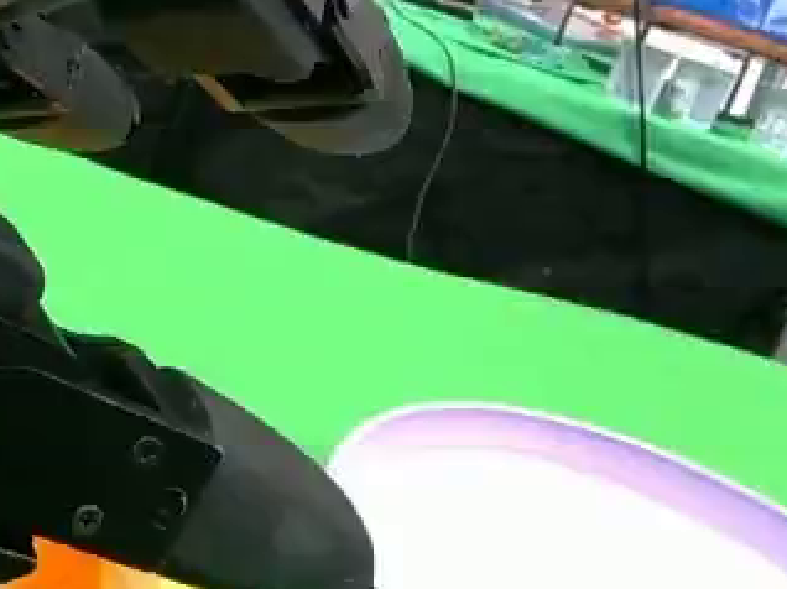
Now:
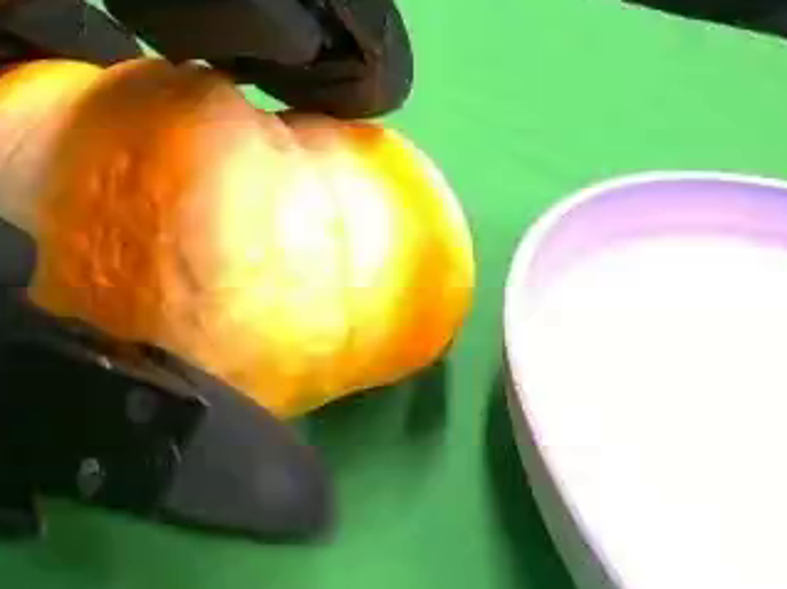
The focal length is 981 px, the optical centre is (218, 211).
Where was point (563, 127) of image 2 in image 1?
[357, 364]
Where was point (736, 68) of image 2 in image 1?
[490, 315]
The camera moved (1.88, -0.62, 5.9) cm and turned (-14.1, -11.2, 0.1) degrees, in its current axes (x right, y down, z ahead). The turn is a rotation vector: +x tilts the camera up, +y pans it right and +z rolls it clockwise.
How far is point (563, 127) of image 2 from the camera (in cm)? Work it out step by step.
Match in image 1: (357, 364)
Lens distortion: small
Without the rotation = (357, 364) rotated by (14.1, 11.2, -0.1) degrees = (560, 121)
Shift in y = 121 − 127 = -6 px, too small to triangulate
Estimated depth ≈ 30.8 cm
